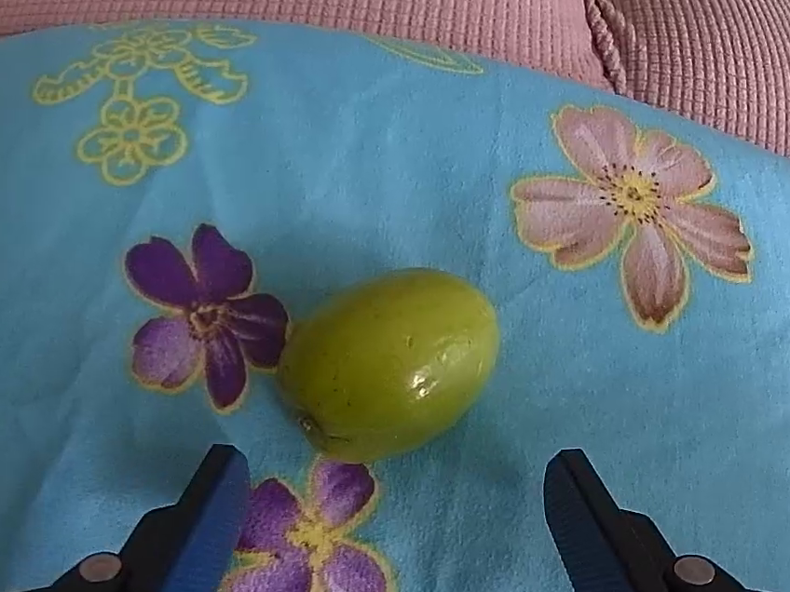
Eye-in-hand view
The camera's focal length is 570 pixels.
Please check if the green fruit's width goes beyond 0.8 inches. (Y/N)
Y
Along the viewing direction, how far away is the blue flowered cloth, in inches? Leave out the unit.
5.5
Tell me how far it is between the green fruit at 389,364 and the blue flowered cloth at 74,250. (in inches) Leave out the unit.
3.7
